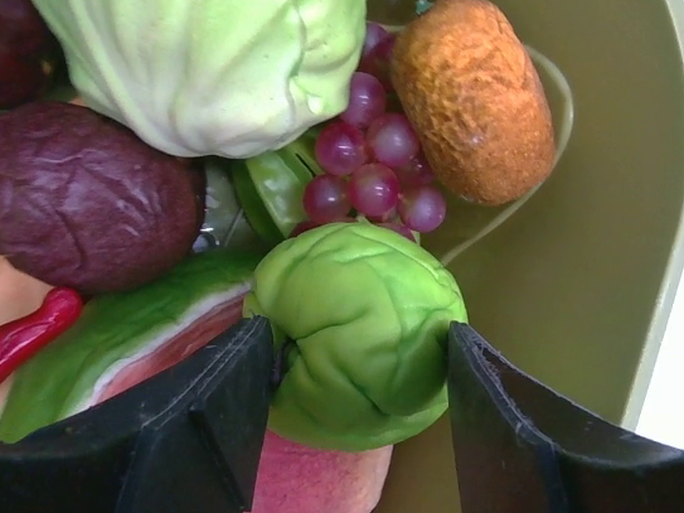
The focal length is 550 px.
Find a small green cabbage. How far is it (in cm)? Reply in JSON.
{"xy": [209, 43], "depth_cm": 12.7}
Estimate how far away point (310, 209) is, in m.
0.20
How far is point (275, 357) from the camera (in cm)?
14.4
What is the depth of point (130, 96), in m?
0.14
